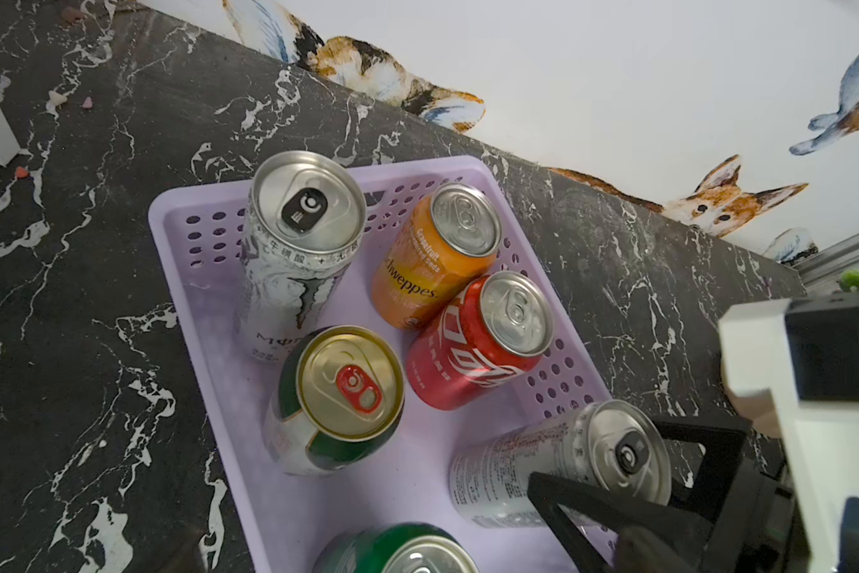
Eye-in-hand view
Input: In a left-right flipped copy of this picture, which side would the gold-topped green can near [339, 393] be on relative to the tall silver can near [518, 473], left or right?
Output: Right.
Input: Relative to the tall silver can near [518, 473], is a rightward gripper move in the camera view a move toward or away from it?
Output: Toward.
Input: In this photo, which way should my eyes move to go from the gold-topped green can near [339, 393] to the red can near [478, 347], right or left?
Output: Right.
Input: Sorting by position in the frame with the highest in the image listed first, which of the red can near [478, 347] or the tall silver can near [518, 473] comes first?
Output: The red can.
